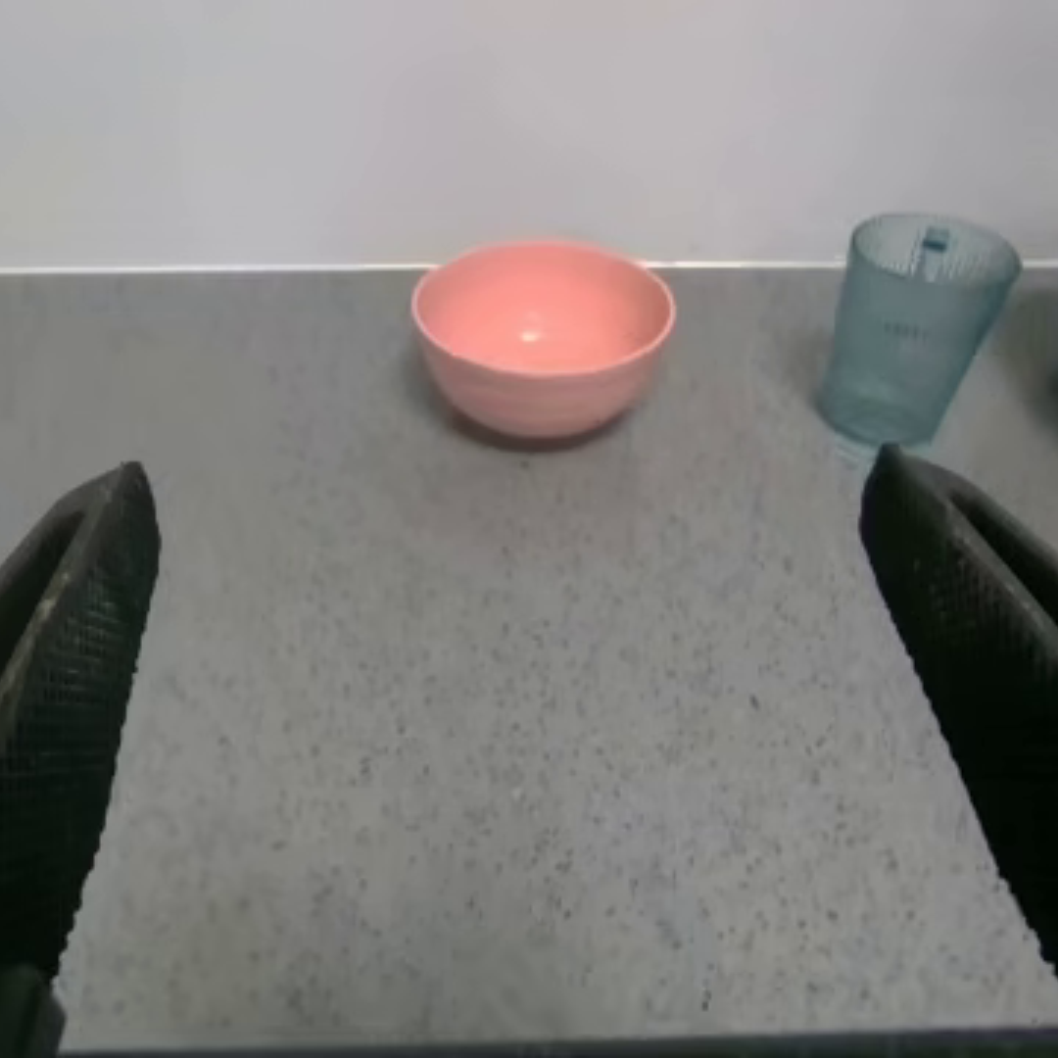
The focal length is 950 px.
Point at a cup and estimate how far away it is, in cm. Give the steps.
Position in the image: (918, 324)
Edge pixels: (872, 444), (947, 218)
Span in the image = sqrt((947 - 872)**2 + (444 - 218)**2) = 238 px
Physical span ~ 13.2 cm
Depth = focal length * physical span / span in the image = 950 * 13.2 / 238 = 52.7 cm
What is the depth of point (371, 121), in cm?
66.3
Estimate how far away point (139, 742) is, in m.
0.415
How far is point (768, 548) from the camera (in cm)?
49.5
